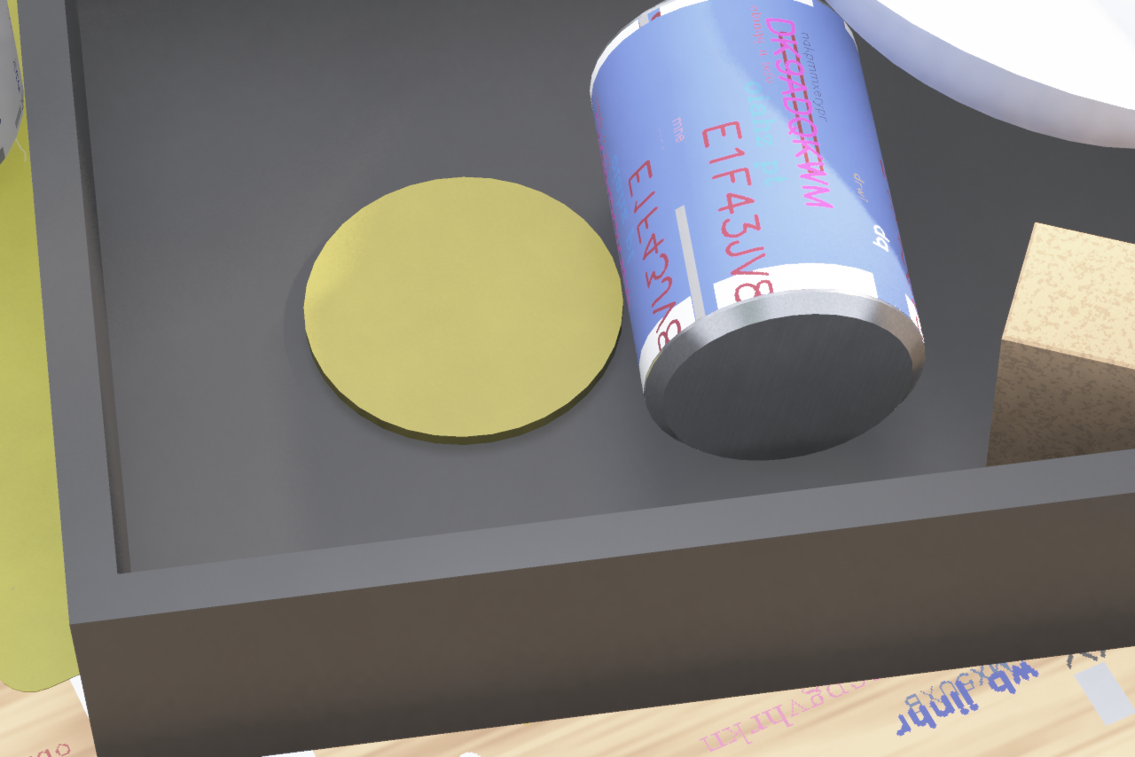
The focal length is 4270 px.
Q: Checking: how far is the spot at (1026,677) from my camera right now? In millimeters, please. A rough figure will do. Spell it out.
A: One thousand one hundred six millimetres
Q: Checking: how far is the coaster at (463,310) from my camera right now? In millimeters, please. A rough figure will do. Spell it out.
A: One thousand one hundred sixty-six millimetres
Q: Checking: how far is the spot at (207,256) from my camera right now? In millimeters, please. A rough figure will do. Spell it out.
A: One thousand one hundred eighty-two millimetres
